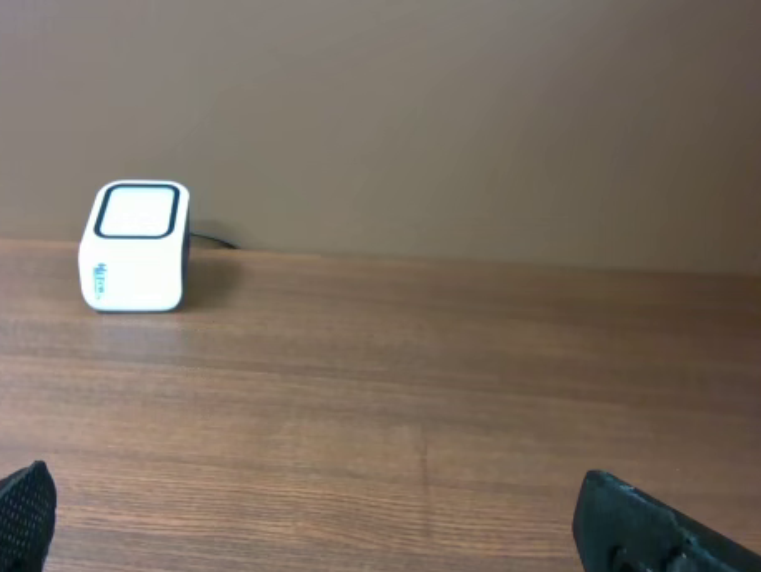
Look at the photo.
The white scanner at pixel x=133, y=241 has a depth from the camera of 18.9 inches.
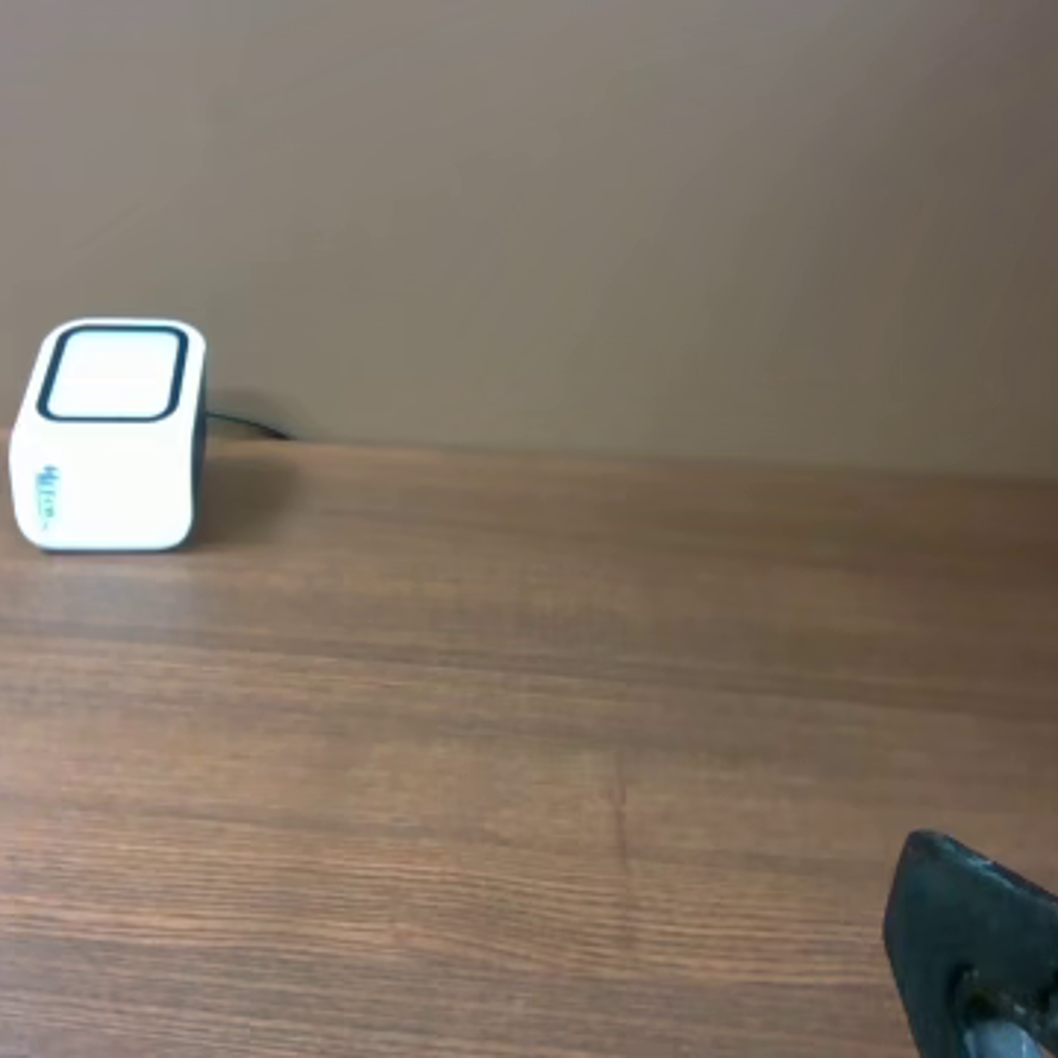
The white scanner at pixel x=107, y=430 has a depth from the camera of 18.8 inches.
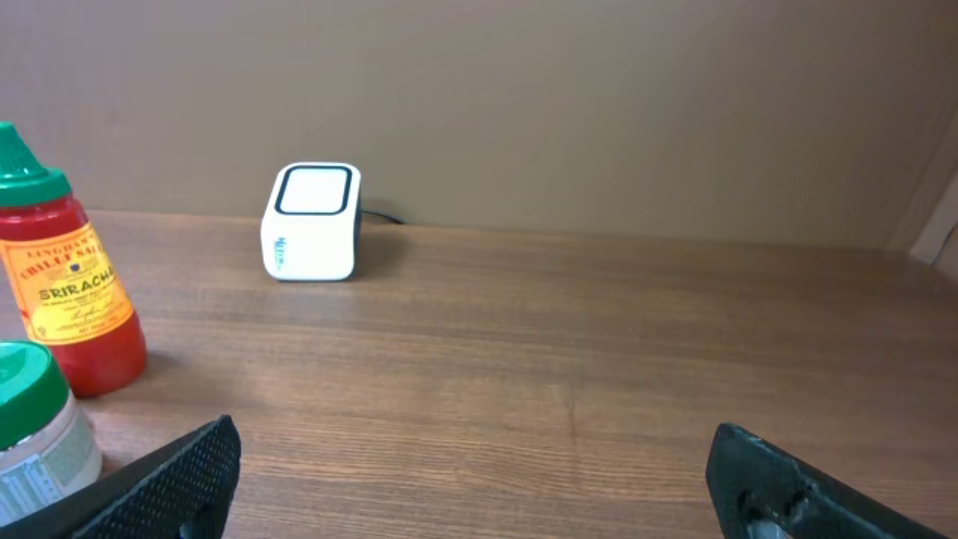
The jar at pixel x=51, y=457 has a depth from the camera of 9.6 inches.
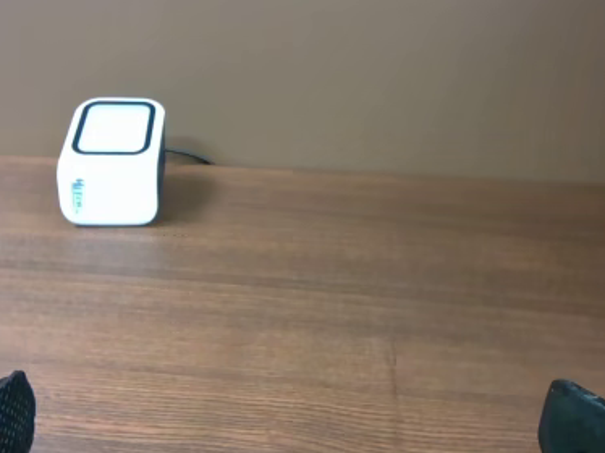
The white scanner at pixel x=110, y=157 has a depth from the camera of 18.9 inches.
